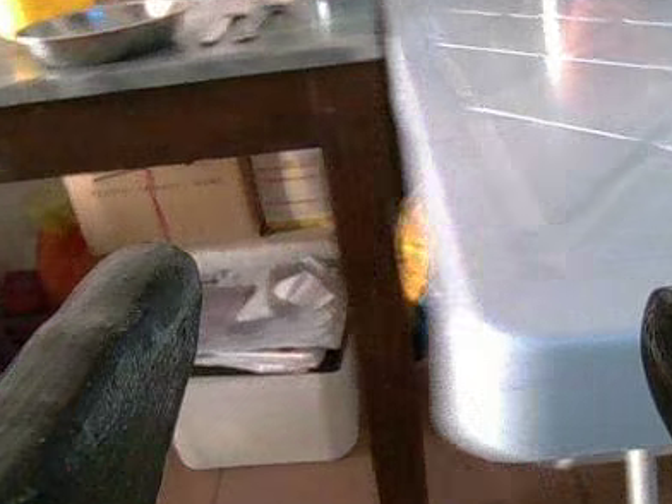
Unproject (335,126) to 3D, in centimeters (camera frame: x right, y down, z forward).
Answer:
(0.0, -11.3, 61.8)

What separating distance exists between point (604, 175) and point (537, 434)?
0.375 feet

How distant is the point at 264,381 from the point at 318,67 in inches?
21.66

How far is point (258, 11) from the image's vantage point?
72.4 cm

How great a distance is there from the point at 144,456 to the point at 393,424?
2.475 feet

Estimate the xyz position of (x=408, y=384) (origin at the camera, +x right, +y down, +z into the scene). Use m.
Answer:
(0.083, 0.149, 0.781)

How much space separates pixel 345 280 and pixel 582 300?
1.719 ft

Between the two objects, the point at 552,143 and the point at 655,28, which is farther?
the point at 655,28

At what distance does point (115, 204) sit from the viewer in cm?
117.2

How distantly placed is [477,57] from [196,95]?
0.891 ft

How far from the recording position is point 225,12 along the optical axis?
0.74 meters

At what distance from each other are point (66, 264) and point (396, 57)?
0.95 m

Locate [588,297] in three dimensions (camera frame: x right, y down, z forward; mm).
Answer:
(71, 13, 189)

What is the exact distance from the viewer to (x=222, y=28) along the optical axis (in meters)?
0.67

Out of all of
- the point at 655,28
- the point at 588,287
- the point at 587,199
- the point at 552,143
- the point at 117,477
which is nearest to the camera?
the point at 117,477

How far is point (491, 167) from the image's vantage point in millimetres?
282

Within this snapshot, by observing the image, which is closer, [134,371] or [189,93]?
[134,371]

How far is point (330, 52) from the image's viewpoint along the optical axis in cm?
56.4

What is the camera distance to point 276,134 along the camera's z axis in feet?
2.09

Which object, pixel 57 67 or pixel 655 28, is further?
pixel 57 67

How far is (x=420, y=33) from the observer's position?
54.4cm

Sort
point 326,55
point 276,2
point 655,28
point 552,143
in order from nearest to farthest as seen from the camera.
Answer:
1. point 552,143
2. point 655,28
3. point 326,55
4. point 276,2

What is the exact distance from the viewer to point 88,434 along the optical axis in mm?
66
